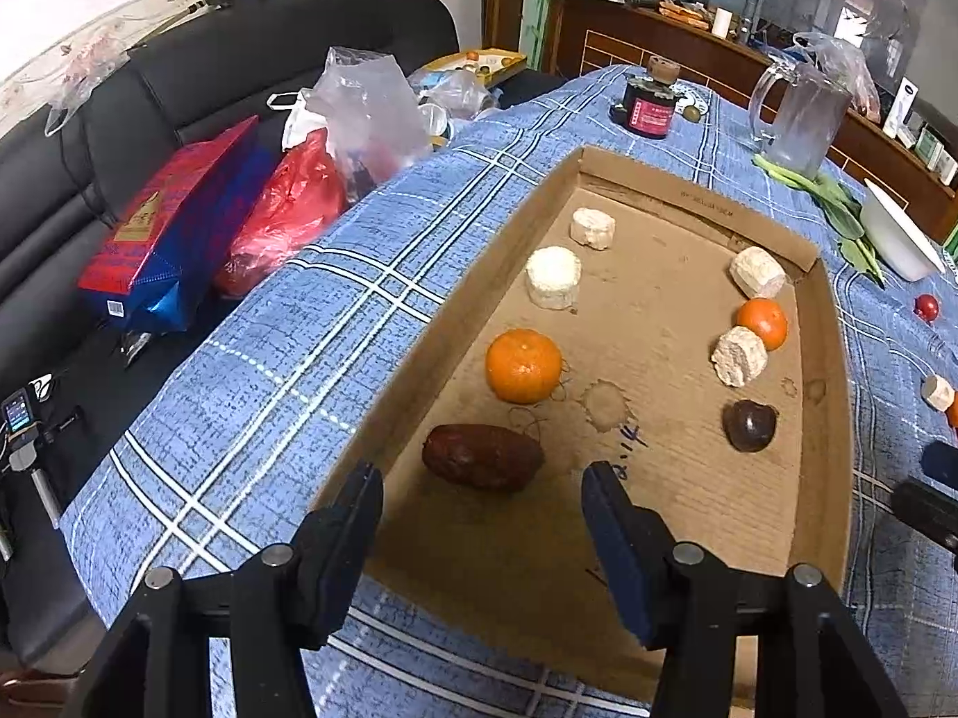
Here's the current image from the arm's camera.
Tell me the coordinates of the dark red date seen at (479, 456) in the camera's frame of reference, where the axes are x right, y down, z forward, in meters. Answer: [-0.002, 0.037, 0.155]
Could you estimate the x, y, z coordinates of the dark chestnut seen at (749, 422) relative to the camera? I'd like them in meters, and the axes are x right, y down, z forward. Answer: [0.127, 0.031, 0.174]
